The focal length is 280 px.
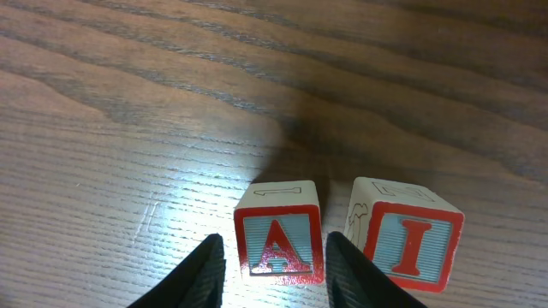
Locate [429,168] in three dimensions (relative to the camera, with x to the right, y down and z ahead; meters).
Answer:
(0.066, 0.006, 0.116)

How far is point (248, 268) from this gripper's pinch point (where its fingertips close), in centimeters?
0.9

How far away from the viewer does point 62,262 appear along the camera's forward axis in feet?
0.46

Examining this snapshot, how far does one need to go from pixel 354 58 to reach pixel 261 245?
0.263 ft

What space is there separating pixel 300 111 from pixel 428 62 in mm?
54

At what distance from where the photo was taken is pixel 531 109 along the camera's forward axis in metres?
0.11

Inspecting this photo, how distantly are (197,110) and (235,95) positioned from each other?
0.02 meters

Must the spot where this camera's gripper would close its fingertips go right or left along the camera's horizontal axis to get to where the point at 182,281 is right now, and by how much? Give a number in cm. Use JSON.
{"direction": "left", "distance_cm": 2.0}

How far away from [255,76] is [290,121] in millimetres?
24

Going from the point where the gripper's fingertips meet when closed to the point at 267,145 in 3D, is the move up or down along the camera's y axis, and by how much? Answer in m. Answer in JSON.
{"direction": "up", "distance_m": 0.038}

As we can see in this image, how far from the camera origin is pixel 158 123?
0.12m

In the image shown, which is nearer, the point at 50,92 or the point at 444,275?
the point at 444,275

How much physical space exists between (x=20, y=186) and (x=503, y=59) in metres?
0.22

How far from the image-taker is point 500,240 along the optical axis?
0.12 m

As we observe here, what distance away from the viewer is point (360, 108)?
115 millimetres

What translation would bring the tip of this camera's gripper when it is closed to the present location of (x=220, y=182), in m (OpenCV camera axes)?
(-0.023, -0.021, 0.031)

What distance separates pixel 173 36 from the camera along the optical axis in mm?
117

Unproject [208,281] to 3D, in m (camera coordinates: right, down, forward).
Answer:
(-0.018, 0.036, 0.077)

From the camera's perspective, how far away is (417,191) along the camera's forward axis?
10.8 cm

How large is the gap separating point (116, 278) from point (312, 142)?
0.392 feet

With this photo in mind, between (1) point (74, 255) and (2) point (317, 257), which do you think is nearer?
(2) point (317, 257)

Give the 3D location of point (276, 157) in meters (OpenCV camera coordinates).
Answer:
(0.002, 0.002, 0.121)

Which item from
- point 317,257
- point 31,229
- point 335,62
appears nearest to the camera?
point 317,257

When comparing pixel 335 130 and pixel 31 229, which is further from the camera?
pixel 31 229

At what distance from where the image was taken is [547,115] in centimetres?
10.8

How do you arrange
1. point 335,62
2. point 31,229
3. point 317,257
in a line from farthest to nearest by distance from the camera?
point 31,229
point 335,62
point 317,257

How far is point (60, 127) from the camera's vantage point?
129mm
